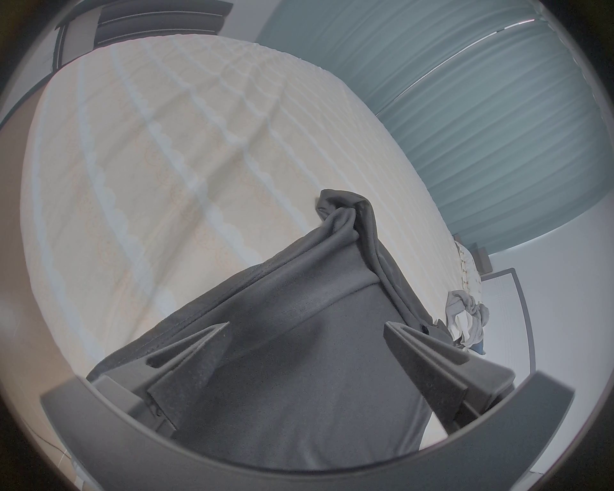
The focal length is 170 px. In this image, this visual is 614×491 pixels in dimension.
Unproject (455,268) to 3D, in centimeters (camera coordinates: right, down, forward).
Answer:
(86.5, 13.3, 75.7)

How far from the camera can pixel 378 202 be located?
0.337m

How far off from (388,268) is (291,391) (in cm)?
19.9

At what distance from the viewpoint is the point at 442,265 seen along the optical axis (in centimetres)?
55.5

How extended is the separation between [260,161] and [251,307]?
0.164 meters

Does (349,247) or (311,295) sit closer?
(311,295)

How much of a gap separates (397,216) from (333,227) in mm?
282

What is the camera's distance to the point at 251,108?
0.671ft

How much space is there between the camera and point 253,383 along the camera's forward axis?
0.106 metres

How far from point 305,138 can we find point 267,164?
0.387 feet

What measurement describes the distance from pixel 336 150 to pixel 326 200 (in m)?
0.173

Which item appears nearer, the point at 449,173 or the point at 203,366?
the point at 203,366

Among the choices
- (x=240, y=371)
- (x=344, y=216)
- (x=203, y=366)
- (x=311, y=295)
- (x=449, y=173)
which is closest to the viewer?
(x=203, y=366)

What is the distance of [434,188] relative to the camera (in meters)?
1.193

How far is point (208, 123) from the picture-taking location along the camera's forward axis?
6.12 inches

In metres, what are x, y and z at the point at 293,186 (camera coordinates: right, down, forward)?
(-0.017, -0.074, 0.202)

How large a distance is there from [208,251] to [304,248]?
0.087 metres

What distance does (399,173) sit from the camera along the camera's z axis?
0.580 meters

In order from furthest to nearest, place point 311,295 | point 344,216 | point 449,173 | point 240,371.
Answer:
point 449,173 → point 344,216 → point 311,295 → point 240,371

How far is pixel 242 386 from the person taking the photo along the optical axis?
10.0cm

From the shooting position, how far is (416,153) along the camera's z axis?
1.128 metres

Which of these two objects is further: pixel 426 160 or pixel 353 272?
pixel 426 160

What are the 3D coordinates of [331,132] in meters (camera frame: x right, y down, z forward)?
(0.057, -0.255, 0.330)
